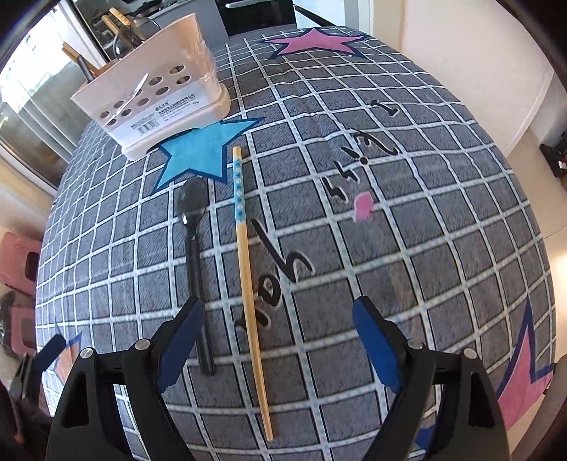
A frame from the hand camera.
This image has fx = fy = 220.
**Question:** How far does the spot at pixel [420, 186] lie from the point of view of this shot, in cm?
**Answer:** 14.4

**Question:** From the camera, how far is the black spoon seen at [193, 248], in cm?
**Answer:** 15.9

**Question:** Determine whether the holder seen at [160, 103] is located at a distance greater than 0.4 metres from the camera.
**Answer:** no

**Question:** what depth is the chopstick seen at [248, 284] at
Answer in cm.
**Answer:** 13.9

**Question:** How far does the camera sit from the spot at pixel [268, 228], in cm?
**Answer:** 15.5

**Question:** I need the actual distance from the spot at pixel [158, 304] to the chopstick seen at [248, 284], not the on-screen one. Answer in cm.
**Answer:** 8.0

